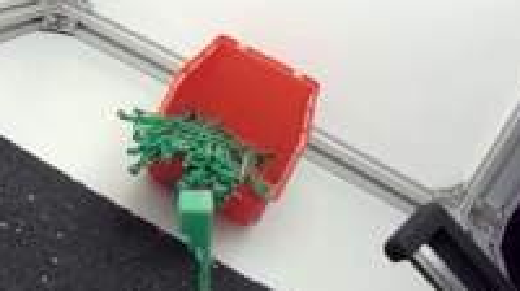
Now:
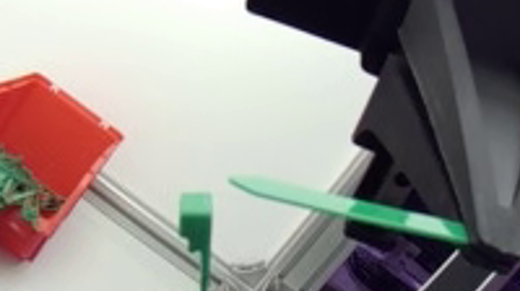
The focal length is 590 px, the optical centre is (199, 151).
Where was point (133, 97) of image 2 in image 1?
[318, 39]
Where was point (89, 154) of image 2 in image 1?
[294, 109]
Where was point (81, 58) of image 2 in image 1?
[256, 8]
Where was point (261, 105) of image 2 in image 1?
[442, 29]
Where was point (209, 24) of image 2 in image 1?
out of view
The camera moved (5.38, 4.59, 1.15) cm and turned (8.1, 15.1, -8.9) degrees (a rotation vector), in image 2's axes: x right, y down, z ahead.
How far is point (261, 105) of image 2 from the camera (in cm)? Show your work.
Same point in image 1: (442, 29)
Lens distortion: too large to triangulate
Depth by eye ≈ 82.8 cm
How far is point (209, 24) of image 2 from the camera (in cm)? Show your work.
Same point in image 1: out of view, so can't triangulate
Depth by eye ≈ 81.3 cm
